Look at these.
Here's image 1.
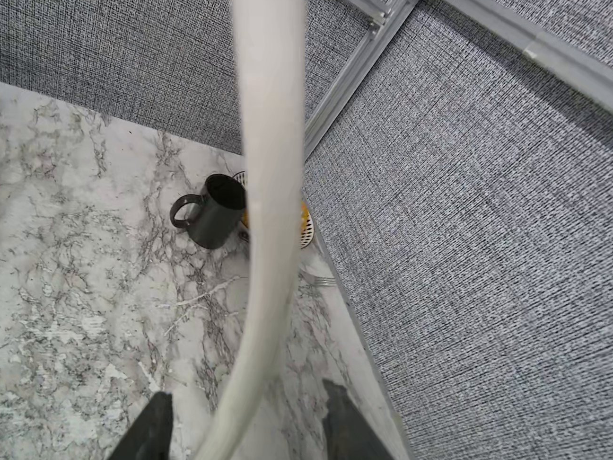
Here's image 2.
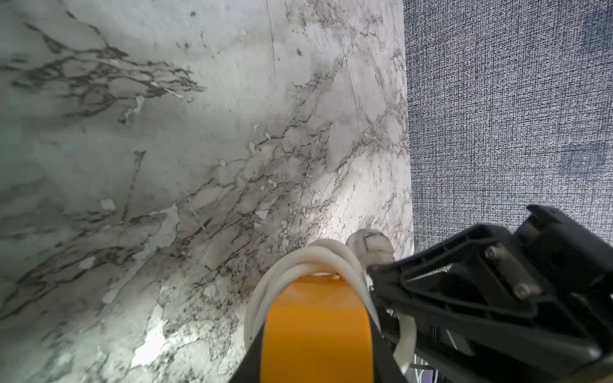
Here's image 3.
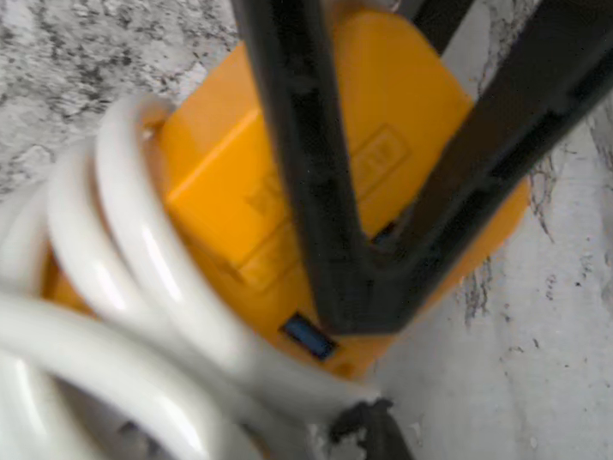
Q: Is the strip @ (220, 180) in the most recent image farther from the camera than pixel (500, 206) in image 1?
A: No.
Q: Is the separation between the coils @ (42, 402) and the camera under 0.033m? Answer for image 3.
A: No.
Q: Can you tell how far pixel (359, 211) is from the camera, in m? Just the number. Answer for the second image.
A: 0.301
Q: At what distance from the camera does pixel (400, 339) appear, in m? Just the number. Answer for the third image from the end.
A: 0.636
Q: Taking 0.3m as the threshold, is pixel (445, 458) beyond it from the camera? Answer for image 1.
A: Yes.
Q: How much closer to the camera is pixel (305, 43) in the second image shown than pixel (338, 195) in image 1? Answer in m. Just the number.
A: 0.630
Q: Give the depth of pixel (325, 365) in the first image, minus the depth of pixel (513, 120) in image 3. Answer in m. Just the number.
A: 0.464
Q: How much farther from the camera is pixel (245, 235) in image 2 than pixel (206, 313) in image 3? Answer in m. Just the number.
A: 0.060
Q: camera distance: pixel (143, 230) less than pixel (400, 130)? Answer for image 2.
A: Yes.
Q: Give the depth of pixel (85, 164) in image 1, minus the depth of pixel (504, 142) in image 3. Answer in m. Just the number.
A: 0.407
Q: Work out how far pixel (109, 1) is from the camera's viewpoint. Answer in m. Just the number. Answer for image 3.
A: 0.168
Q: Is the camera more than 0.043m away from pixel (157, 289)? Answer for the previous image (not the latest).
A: Yes.
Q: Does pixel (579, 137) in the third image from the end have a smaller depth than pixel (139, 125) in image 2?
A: No.
